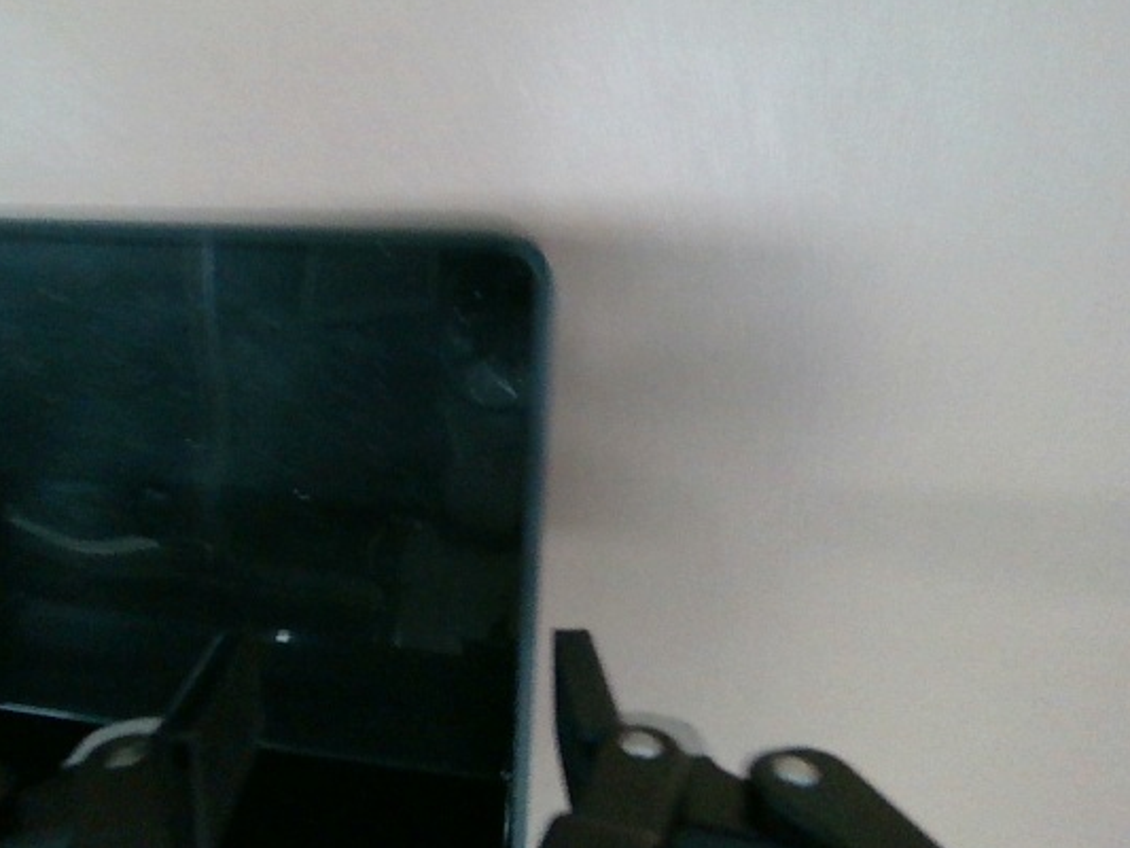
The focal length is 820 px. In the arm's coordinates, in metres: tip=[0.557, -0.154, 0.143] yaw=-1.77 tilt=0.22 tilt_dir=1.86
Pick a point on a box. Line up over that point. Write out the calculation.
Box: pixel (155, 469)
Spot straight below the gripper: (502, 446)
Error right in the image ≈ -0.144 m
Error up in the image ≈ -0.019 m
Image right, in the arm's axes = (cos(yaw), sin(yaw)) = (cos(-1.77), sin(-1.77)) = (-0.198, -0.980)
Image up, in the arm's axes = (-sin(yaw), cos(yaw)) = (0.980, -0.198)
Move = error right · image right + error up · image up = -0.144 · (-0.198, -0.980) + (-0.019) · (0.980, -0.198) = (0.010, 0.145) m
New position = tip + move = (0.557, -0.154) + (0.010, 0.145) = (0.567, -0.009) m
Distance to move = √(0.010² + 0.145²) = 0.145 m
Lined up to begin with (within 0.02 m)? 0.145 ≥ 0.02, so no
